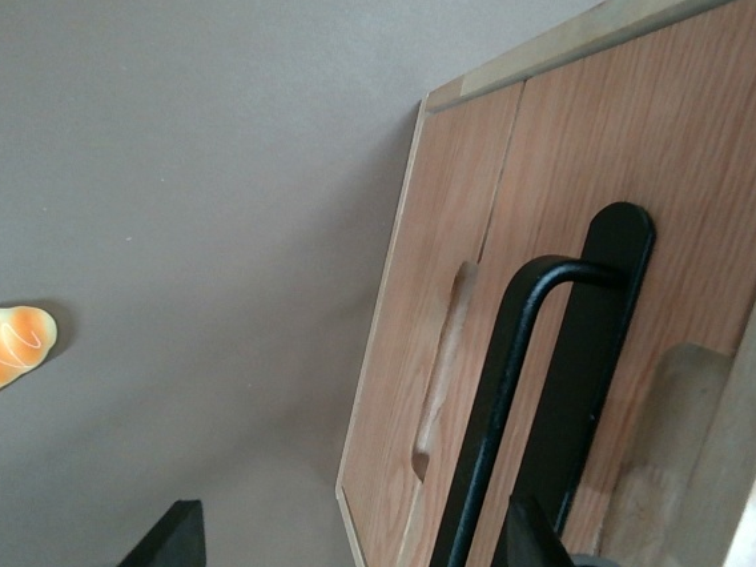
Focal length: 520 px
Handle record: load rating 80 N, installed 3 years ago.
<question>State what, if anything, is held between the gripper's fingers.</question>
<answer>Nothing is held between the gripper's fingers.</answer>
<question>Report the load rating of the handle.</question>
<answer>The handle's load rating is 80 N.</answer>
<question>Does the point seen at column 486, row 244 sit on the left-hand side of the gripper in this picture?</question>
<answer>No.</answer>
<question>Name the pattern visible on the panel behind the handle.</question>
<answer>Streaky wood grain</answer>
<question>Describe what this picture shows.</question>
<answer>A wooden cabinet-like piece with a black handle stands on a plain grey surface, with a small orange and cream item off to the left and dark gripper fingers at the bottom edge.</answer>
